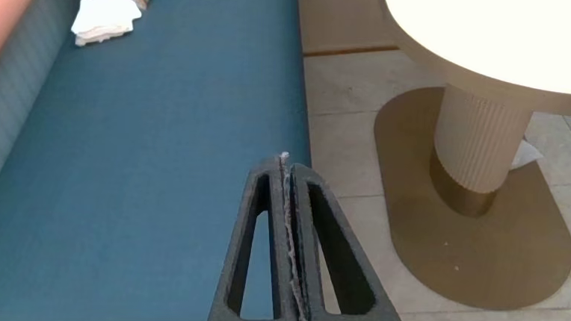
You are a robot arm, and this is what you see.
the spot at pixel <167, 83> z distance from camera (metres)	0.856
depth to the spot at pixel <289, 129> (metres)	0.753
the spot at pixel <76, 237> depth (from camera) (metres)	0.619
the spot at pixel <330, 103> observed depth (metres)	1.501
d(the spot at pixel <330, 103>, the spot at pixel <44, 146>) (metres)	0.919
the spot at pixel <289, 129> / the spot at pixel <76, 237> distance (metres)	0.347
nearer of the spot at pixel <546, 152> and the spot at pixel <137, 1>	spot at pixel <137, 1>
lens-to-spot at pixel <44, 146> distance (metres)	0.760
